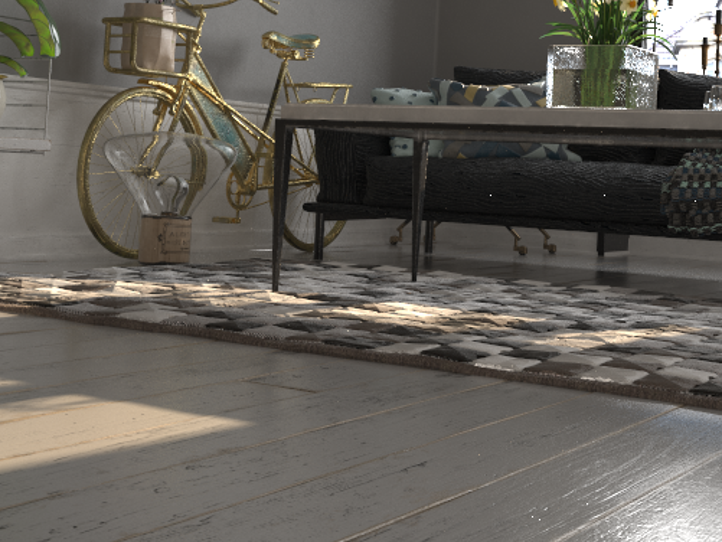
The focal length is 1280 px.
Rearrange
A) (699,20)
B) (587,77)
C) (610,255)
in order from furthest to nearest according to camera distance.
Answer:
1. (699,20)
2. (610,255)
3. (587,77)

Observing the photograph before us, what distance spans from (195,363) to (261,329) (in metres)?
0.35

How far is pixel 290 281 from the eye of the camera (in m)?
3.67

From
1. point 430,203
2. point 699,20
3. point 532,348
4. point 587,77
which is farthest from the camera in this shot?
point 699,20

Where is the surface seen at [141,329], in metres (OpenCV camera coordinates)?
(-0.44, 0.11, 2.65)

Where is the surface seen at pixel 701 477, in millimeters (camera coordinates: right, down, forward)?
(403, 243, 1538)

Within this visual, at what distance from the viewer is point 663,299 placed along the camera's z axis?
363 centimetres

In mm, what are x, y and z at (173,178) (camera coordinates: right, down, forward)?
(-593, -297, 4084)

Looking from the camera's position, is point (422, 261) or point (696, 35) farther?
point (696, 35)

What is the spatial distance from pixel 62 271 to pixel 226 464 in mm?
2282

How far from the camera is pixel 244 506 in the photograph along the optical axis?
1.34m

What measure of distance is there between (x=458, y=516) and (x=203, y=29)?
12.6 feet

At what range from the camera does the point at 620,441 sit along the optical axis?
1.73 metres

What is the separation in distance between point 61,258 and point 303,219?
142 centimetres

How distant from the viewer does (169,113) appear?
14.7 feet

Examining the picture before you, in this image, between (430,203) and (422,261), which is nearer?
(430,203)

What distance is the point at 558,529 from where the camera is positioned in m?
1.30

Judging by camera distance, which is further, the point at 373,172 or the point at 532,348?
the point at 373,172

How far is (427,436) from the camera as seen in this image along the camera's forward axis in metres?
1.72

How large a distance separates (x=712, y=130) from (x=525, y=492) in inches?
56.7

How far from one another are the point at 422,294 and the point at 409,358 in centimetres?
118

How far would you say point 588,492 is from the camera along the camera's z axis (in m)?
1.45

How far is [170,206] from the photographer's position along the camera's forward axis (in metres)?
4.16
